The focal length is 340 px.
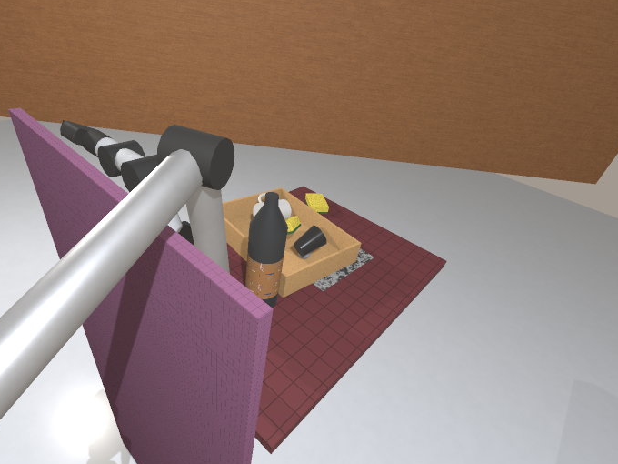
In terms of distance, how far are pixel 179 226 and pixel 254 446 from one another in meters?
1.109

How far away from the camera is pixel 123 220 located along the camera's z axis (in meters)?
0.296

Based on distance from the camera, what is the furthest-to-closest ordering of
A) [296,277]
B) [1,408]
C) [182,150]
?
[296,277] → [182,150] → [1,408]

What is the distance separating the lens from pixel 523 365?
6.831ft

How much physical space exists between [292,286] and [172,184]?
2.053 ft

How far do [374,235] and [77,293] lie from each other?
109.2cm

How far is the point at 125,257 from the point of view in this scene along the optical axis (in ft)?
0.952

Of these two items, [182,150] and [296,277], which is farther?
[296,277]

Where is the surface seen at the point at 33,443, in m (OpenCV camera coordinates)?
(-1.114, 0.852, 1.298)

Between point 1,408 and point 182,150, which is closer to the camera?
point 1,408

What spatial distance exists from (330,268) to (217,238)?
59.4 centimetres

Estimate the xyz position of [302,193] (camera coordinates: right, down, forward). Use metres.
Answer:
(-0.031, -0.160, 1.445)

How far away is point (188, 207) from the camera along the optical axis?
430mm

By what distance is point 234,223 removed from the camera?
3.857ft

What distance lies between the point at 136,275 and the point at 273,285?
1.295 ft

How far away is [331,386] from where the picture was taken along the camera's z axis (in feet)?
2.432

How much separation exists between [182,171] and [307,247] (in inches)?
26.49

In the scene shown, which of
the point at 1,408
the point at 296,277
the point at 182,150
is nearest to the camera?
the point at 1,408

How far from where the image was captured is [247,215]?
123.2cm

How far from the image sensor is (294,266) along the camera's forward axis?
103.9 cm

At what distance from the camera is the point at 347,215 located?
135.3 centimetres

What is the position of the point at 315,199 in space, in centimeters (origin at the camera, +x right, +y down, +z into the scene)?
(2.4, -12.5, 135.2)
